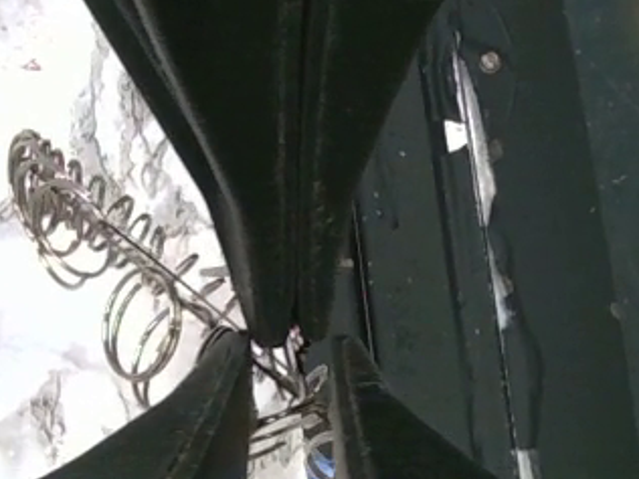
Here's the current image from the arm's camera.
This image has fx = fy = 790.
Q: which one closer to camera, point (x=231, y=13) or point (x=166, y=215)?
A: point (x=231, y=13)
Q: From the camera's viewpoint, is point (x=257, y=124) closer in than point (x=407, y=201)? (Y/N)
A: Y
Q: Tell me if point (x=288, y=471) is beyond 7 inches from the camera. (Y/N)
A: Y
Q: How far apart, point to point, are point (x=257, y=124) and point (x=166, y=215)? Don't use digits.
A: eleven inches
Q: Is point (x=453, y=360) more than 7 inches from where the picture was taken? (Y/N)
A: Y
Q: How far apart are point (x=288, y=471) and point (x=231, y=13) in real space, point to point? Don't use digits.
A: twelve inches
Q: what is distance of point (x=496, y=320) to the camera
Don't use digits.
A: fifteen inches
